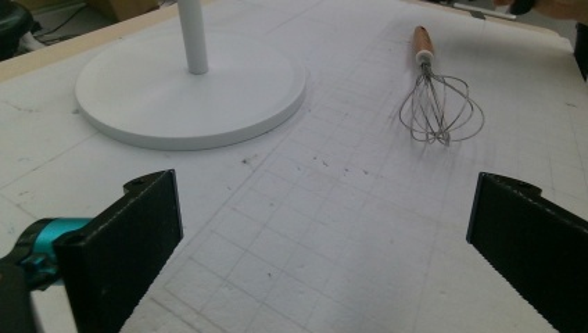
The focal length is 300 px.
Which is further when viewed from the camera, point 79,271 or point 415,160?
point 415,160

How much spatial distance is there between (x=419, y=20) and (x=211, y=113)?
404mm

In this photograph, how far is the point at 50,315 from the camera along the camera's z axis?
0.410 ft

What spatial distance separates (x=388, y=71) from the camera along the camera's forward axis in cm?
34.2

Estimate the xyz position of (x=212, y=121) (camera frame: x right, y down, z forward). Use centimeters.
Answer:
(-6.2, -3.4, 23.3)

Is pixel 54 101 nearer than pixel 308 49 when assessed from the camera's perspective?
Yes

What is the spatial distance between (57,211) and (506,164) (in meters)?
0.318

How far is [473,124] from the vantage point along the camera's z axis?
27.6 cm

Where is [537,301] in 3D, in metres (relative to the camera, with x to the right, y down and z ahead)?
(0.060, 0.034, 0.074)

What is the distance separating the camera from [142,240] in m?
0.075

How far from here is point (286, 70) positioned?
304 millimetres

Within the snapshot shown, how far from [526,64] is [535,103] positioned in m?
0.103

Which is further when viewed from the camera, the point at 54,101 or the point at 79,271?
the point at 54,101

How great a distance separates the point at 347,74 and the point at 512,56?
246 millimetres

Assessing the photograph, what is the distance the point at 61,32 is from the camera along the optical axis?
5.734 feet

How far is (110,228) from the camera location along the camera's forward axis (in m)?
0.063

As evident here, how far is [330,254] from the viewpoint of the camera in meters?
0.169

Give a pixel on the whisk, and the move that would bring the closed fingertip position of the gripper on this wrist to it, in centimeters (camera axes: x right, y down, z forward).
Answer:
(436, 104), offset (13.1, -6.7, 18.3)
